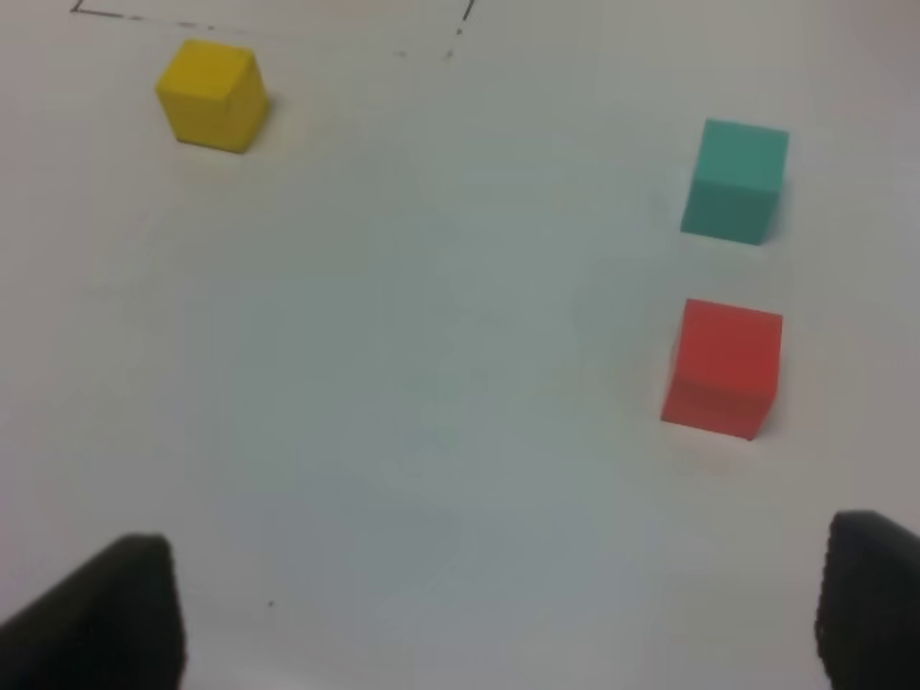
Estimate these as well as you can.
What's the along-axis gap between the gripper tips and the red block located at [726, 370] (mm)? approximately 220 mm
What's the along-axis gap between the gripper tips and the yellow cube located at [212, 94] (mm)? approximately 364 mm
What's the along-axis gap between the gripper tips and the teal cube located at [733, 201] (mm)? approximately 309 mm
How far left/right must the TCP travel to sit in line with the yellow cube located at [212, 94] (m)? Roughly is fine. left: 0.13 m
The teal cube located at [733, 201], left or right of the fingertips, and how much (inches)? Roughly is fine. right: 5 in
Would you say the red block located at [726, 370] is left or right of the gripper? right
